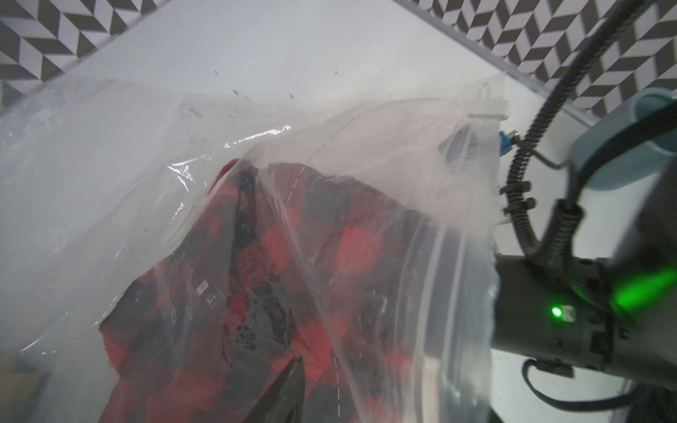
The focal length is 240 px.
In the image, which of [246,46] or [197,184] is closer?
[197,184]

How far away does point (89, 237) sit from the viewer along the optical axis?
9.63 inches

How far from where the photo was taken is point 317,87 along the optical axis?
312mm

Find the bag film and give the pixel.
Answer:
(110, 183)

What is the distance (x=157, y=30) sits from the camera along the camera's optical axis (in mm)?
325

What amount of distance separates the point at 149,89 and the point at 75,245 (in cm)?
19.0

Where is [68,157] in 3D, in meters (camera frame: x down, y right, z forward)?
(-0.065, -0.319, 0.270)

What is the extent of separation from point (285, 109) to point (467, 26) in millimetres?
306

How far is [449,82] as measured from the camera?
33.3 cm

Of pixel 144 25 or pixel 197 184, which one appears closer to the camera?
pixel 197 184

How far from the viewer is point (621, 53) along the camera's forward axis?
0.31m

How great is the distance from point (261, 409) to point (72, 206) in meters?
0.34

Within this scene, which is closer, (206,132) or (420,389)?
(420,389)

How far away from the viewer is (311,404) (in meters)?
0.14

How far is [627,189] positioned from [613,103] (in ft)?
0.46

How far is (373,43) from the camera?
33.9 centimetres

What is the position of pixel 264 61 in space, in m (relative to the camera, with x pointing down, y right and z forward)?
(-0.198, -0.113, 0.319)

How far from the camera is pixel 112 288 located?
0.23 meters

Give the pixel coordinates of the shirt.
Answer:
[256,278]
